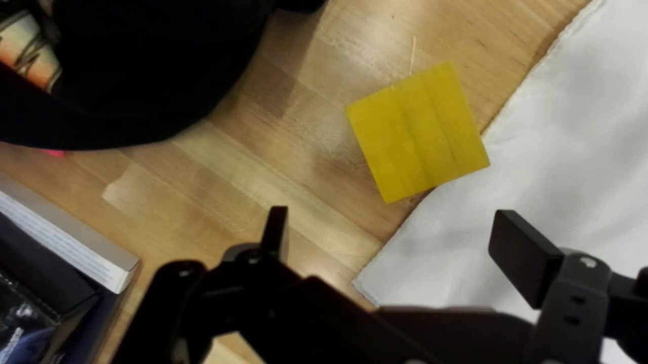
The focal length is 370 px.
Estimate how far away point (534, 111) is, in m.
0.200
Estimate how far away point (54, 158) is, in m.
0.257
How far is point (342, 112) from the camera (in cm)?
21.9
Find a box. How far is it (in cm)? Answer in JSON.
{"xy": [66, 238], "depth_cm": 24.8}
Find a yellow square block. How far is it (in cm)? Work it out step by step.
Position in the image: (418, 132)
Edges: (363, 154), (471, 112)
Span in pixels = sqrt((471 - 363)^2 + (154 - 112)^2) = 116 px
Actual span: about 5.0 cm
Depth = focal length * actual span / span in pixels = 370 * 5.0 / 116 = 15.9 cm
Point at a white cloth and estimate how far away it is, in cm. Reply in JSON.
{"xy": [567, 151], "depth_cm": 20.1}
